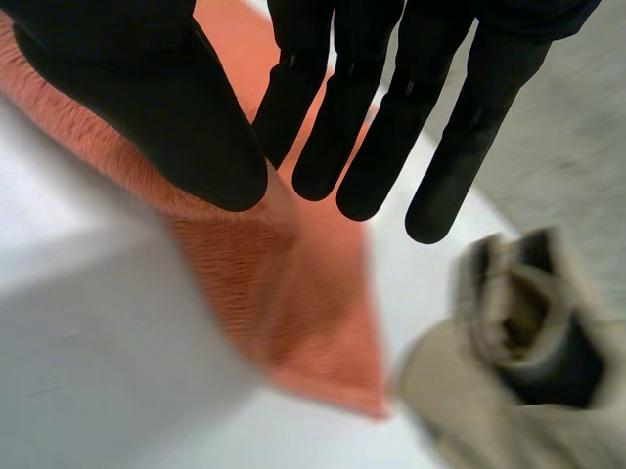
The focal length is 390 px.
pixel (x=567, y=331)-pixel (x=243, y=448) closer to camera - pixel (x=243, y=448)
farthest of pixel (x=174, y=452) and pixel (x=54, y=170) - pixel (x=54, y=170)
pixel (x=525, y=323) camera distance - 21.8 cm
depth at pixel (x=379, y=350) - 19.4 cm
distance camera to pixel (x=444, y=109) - 56.1 cm
